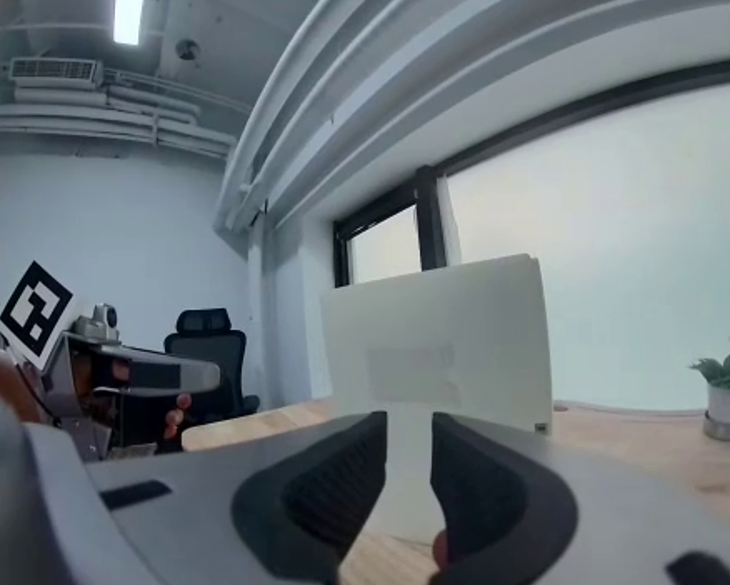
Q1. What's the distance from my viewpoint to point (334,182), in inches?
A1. 59.6 inches

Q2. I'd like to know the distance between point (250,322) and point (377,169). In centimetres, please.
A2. 172.1 centimetres

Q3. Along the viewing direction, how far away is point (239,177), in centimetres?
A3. 161.4 centimetres

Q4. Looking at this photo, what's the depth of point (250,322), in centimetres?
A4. 222.3 centimetres

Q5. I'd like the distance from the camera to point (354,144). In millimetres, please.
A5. 1341 millimetres

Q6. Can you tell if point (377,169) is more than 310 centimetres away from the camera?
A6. nope

